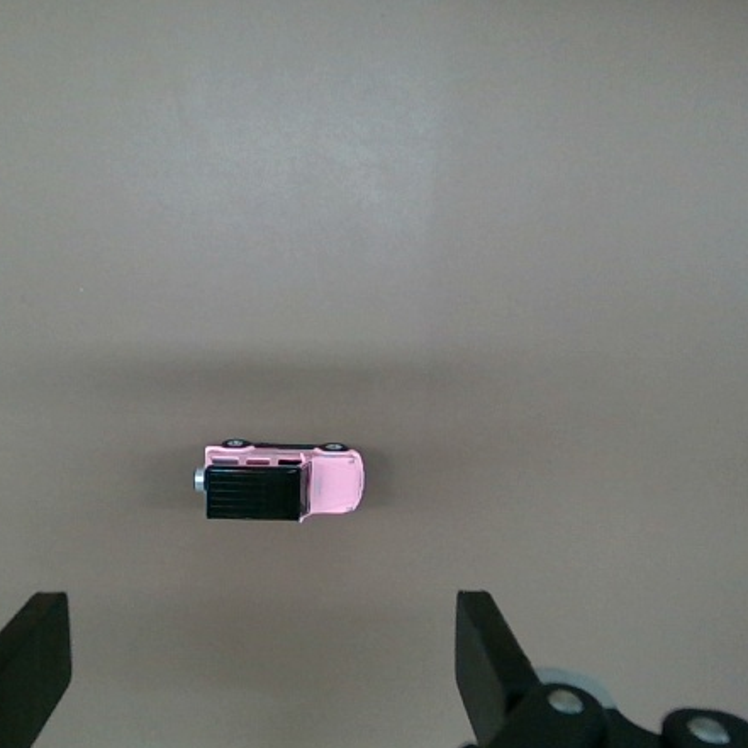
Follow the gripper's pointing line: does it get within 1.1 inches of the toy @ [250, 480]?
A. Yes B. No
B. No
How far in front of the tool tip does the toy @ [250, 480] sit along the gripper's axis, ignoring sideways offset?
A. 12.5 inches B. 7.1 inches
A. 12.5 inches
